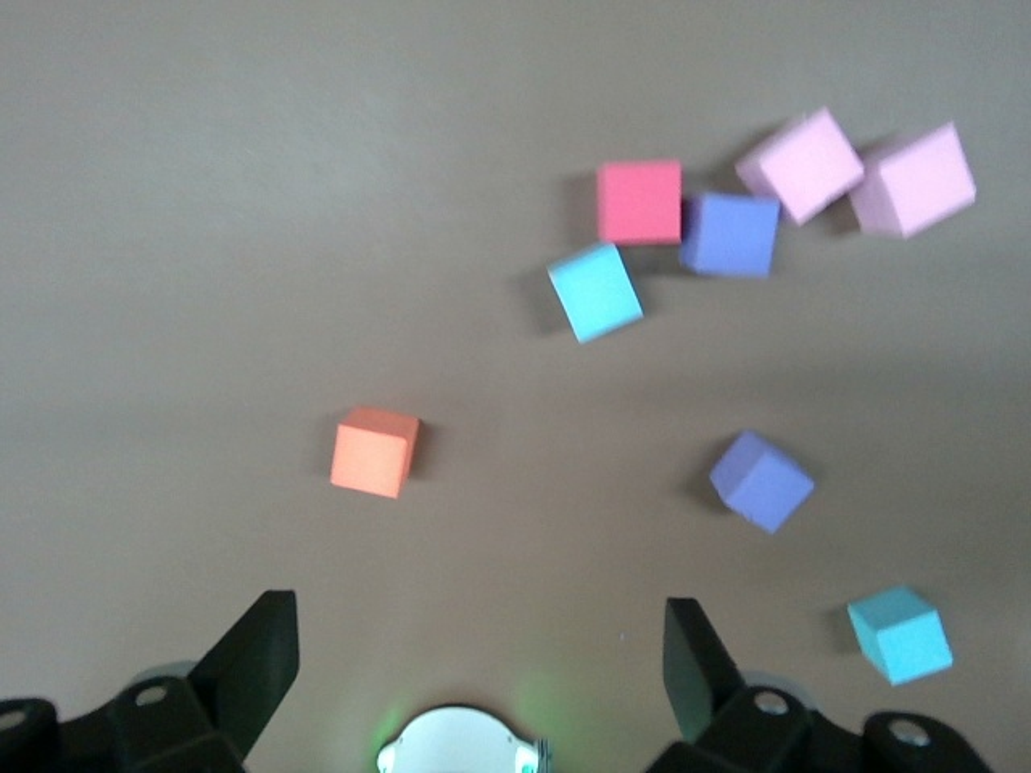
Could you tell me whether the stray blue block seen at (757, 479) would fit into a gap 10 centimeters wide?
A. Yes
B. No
A
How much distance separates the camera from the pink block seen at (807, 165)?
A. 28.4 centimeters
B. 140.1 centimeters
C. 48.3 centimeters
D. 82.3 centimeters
C
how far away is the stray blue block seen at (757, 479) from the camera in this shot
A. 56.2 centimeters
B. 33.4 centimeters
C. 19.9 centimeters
A
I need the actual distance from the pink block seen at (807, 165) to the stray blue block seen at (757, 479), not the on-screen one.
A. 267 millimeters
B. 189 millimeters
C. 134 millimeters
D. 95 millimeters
A
